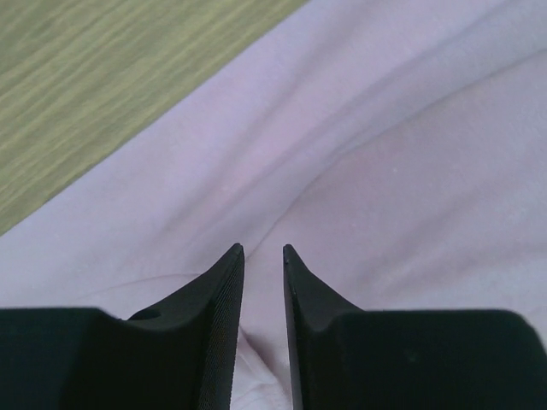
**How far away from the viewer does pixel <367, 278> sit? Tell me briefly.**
Depth: 19.7 cm.

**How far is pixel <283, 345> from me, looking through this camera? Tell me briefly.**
Somewhere near 21.0 cm.

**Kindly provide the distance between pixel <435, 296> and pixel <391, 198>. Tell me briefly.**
Best guess: 6.4 cm.

